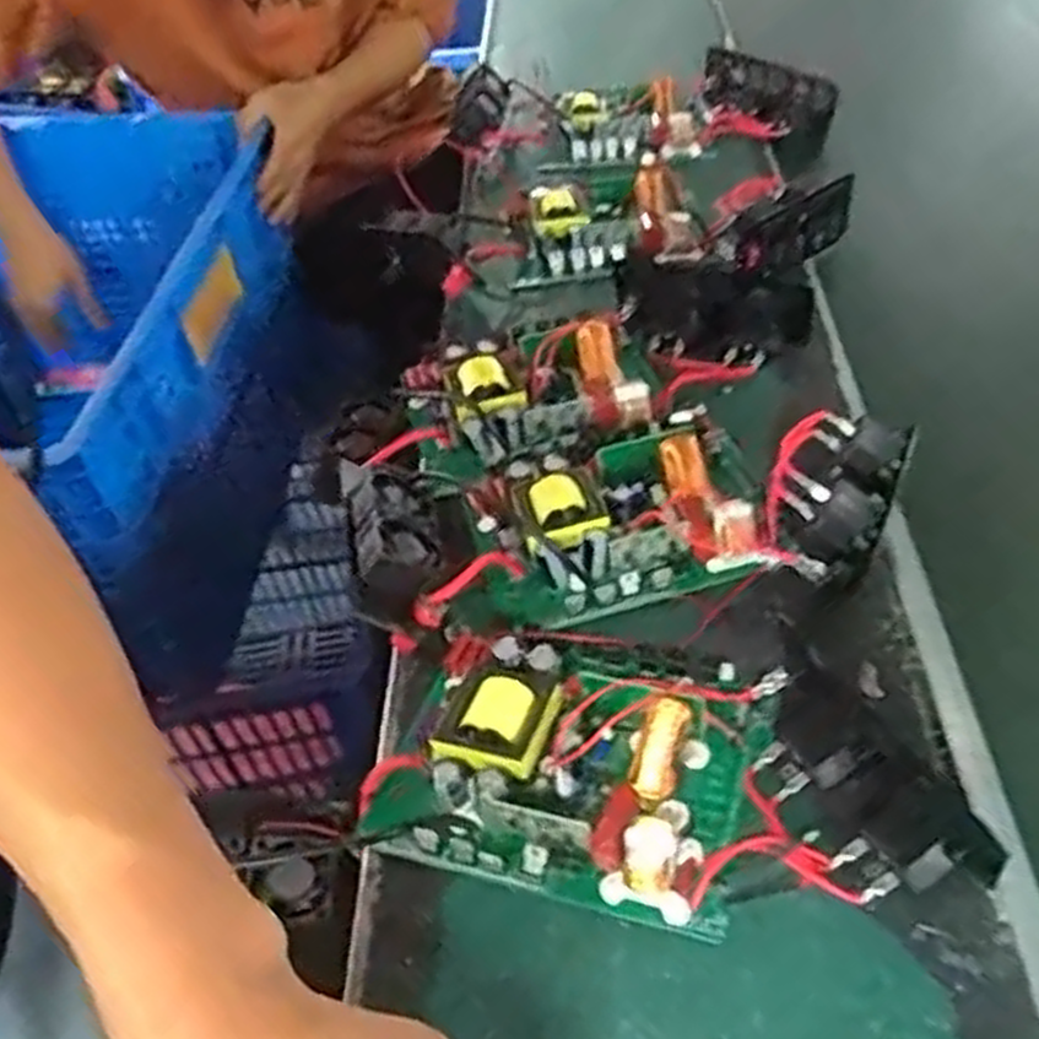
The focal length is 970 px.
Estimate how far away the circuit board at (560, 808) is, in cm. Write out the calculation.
Edge pixels: (417, 723), (752, 814)
Actual span ≈ 15.7 cm
Apparent span = √((752 - 417)² + (814 - 723)²) = 347 px
Distance from the camera = focal length × actual span / apparent span = 970 × 15.7 / 347 = 43.9 cm
